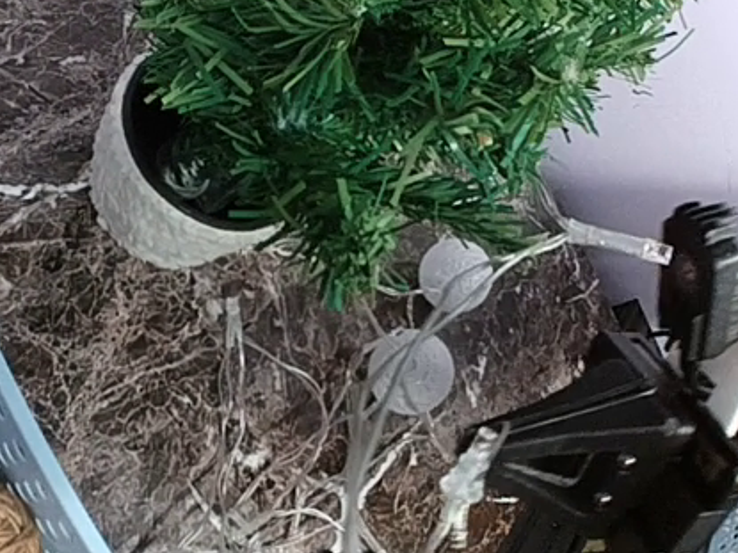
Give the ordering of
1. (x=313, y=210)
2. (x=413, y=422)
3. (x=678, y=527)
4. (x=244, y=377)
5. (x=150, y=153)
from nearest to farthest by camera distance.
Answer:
(x=313, y=210) → (x=678, y=527) → (x=150, y=153) → (x=244, y=377) → (x=413, y=422)

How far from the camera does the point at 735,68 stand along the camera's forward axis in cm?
52.4

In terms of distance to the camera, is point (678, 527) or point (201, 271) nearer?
point (678, 527)

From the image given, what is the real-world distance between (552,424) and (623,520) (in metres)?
0.06

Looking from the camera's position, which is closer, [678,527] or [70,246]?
[678,527]

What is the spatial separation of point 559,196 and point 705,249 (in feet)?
1.74

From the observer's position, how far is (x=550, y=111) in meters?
0.13

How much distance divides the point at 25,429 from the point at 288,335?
190 millimetres

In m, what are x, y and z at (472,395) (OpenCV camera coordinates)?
(0.074, 0.085, 0.427)

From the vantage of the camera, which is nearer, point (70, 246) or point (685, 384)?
point (685, 384)

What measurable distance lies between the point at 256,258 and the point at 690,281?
225mm

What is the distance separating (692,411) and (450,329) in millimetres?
224

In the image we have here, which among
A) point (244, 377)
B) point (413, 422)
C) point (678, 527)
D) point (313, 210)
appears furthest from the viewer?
point (413, 422)

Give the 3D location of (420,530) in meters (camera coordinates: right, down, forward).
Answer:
(0.033, 0.157, 0.355)

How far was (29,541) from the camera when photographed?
0.17 metres

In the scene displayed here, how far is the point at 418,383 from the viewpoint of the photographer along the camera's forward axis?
391 mm

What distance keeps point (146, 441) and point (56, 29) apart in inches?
8.88

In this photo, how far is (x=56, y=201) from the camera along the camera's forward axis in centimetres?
26.3

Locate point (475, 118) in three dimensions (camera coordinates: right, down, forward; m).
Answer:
(0.024, -0.035, 0.131)

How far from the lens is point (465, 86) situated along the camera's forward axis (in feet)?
0.44

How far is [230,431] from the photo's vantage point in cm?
29.1

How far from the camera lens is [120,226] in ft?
0.86

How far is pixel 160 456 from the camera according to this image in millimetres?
263
